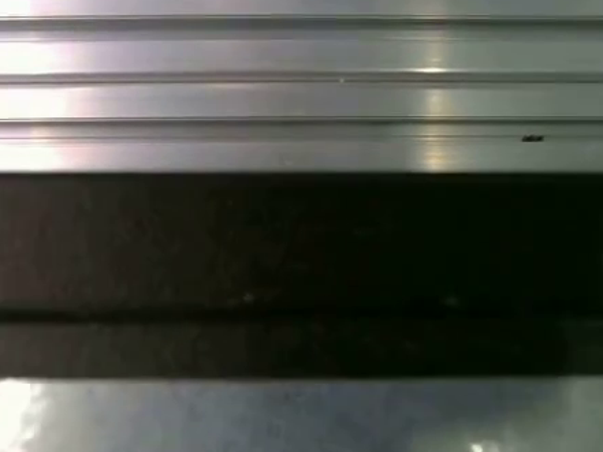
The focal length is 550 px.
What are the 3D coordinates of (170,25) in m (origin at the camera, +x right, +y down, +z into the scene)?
(-0.051, -0.078, 0.202)

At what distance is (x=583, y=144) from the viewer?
22.5cm

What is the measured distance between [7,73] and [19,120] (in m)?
0.019

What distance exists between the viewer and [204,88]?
207mm

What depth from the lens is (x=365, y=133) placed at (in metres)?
0.217

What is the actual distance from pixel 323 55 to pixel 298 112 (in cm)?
2.4

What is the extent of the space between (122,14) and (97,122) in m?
0.043

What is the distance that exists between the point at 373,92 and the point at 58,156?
0.127m

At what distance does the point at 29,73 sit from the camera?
0.198 meters

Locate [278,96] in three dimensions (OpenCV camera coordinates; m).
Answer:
(-0.009, -0.051, 0.211)

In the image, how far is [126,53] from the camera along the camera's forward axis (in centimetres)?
20.1

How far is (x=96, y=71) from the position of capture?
0.658 ft

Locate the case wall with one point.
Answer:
(249, 256)

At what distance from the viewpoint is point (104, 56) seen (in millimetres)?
200

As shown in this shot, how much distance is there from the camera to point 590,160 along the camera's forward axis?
8.89 inches
